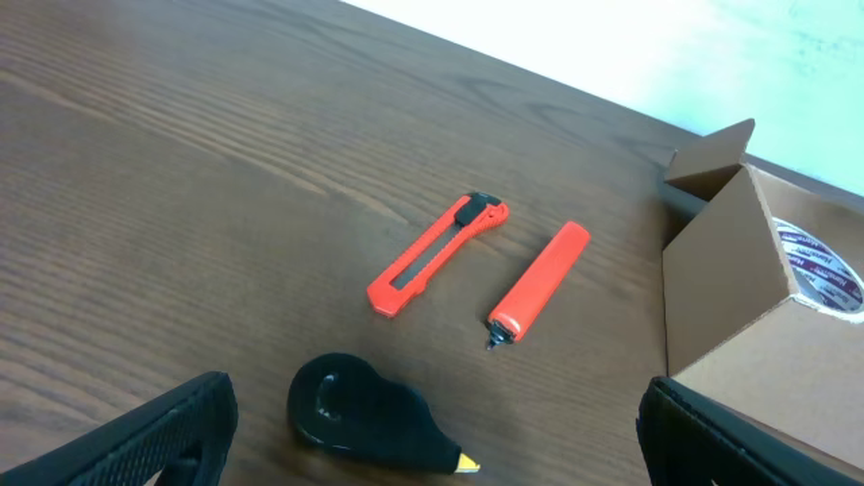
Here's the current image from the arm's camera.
1. How far across, left or right, is the red marker near (517, 309) from the jaws? A rough figure will do.
right 2 inches
2. In which lateral direction, left or right, does the red cutter near (478, 211) sit relative to the gripper?
right
3. What is the projected distance from the fingertips to the red marker near (517, 309) along the approach direction? A rough figure will do.
6 inches
